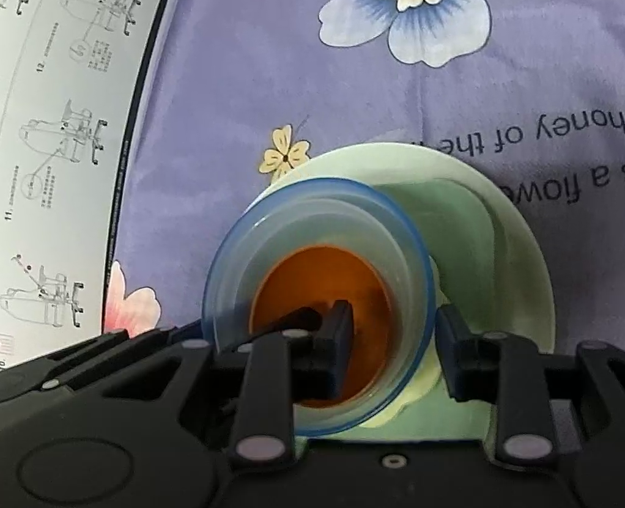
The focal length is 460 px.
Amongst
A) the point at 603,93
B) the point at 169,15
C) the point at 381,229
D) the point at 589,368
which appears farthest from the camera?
the point at 169,15

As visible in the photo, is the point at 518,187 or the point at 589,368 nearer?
the point at 589,368

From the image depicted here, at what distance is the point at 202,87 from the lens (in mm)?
345

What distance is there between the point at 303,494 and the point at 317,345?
5.3 centimetres

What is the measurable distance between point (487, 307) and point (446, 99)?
12.2 cm

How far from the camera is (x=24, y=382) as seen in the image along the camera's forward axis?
160 mm

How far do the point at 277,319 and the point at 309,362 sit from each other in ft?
0.249

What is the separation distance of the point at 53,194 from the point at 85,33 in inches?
6.19

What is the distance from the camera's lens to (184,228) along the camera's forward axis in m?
0.320

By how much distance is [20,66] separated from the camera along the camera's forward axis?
338 mm

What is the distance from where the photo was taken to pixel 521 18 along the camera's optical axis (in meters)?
0.222

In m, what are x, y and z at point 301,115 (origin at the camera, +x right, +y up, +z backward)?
(-0.009, 0.089, -0.285)

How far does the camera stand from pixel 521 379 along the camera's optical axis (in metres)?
0.074

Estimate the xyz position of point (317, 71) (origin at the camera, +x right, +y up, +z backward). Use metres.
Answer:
(0.001, 0.123, -0.290)

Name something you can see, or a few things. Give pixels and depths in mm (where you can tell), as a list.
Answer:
- orange bowl (320, 290): 172 mm
- white instruction sheet (9, 76)
- green plate (504, 242): 182 mm

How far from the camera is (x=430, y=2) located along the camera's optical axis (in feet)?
0.851

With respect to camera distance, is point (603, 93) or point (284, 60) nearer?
point (603, 93)

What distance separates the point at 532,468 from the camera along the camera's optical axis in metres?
0.051
